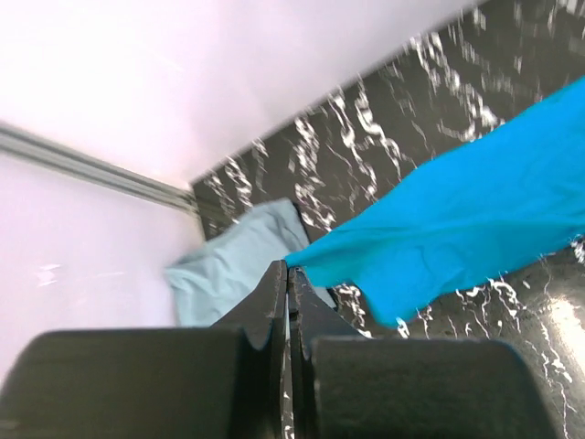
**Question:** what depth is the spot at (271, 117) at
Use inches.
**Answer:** 25 inches

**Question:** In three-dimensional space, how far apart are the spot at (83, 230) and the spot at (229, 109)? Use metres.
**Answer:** 0.29 metres

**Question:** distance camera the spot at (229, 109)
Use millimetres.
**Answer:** 585 millimetres

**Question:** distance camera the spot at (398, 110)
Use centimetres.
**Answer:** 57 centimetres

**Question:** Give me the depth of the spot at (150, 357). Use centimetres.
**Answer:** 3 centimetres

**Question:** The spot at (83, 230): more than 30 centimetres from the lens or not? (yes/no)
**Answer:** Yes

